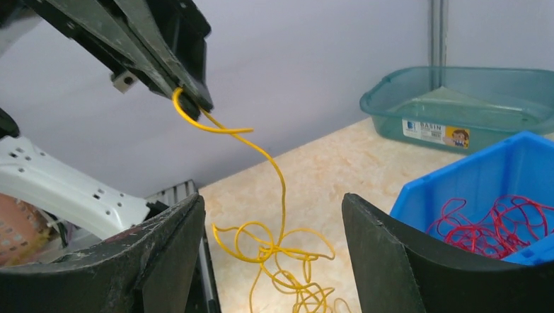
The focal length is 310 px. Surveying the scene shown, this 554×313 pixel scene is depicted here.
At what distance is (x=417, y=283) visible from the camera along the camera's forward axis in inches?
2.79

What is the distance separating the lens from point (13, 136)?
38.4cm

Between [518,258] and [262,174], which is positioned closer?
[518,258]

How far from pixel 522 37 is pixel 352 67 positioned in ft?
1.15

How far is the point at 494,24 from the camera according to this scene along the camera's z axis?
65.5 cm

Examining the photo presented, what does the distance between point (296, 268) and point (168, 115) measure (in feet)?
1.42

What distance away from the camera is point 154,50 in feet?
0.51

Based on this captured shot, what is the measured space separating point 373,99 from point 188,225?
2.236ft

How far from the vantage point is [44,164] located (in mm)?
384

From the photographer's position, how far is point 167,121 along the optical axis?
2.261 ft

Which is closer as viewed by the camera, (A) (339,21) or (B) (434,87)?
(A) (339,21)

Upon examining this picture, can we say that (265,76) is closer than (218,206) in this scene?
No

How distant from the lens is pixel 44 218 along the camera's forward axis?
2.287 ft

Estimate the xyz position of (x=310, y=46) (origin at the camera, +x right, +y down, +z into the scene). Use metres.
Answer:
(0.078, -0.255, 0.711)

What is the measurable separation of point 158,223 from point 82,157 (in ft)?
2.23

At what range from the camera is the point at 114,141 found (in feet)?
2.20

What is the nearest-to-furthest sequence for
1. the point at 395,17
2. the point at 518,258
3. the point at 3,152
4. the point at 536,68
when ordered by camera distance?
the point at 518,258 → the point at 3,152 → the point at 536,68 → the point at 395,17

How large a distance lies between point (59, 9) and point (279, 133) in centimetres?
63.0

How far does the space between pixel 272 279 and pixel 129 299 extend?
1.401ft

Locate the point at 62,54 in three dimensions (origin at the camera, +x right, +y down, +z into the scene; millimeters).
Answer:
(-399, -189, 571)

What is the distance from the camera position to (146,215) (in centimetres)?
43.0

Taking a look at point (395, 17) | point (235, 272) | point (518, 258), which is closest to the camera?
point (518, 258)

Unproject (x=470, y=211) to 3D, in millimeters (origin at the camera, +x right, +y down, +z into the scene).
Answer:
(291, 83, 450)
